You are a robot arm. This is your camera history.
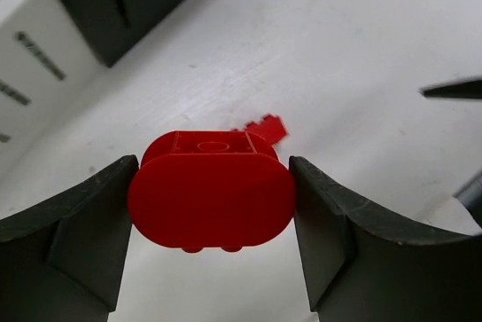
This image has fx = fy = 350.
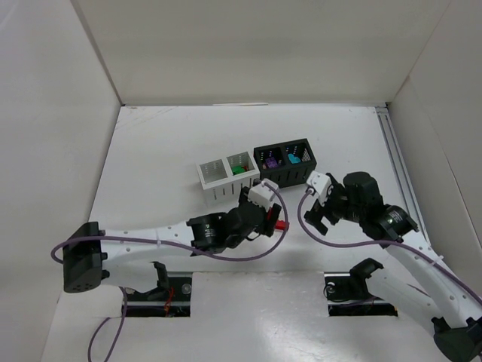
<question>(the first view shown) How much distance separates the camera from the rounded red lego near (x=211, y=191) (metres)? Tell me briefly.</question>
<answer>I'd say 0.120 metres.</answer>
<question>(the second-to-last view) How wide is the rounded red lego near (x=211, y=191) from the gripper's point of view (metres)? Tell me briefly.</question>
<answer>I'd put it at 0.058 metres.</answer>
